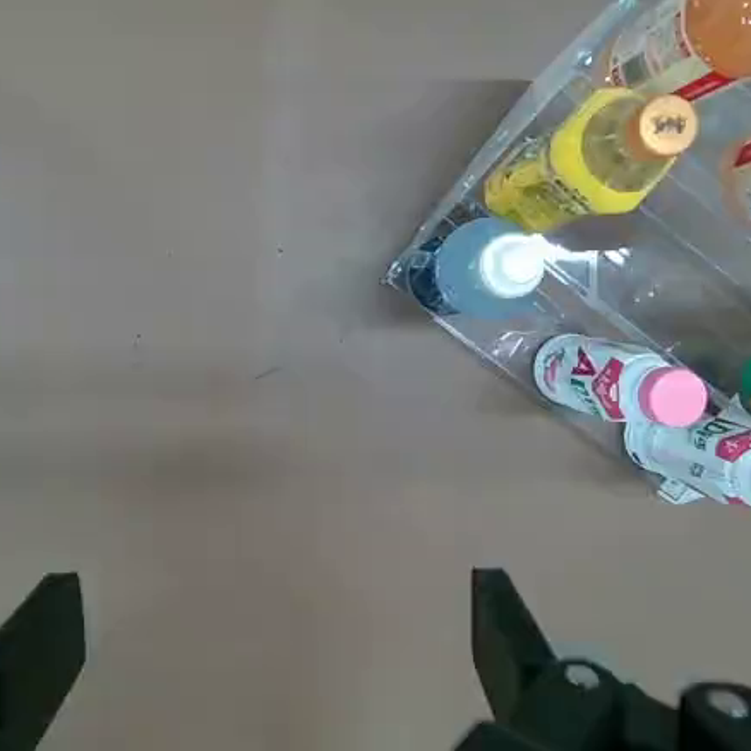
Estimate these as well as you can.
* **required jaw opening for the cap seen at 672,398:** 1.7 inches.
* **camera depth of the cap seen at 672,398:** 17.2 inches.
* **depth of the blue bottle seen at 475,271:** 16.3 inches.
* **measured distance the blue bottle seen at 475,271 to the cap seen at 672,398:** 6.3 inches.
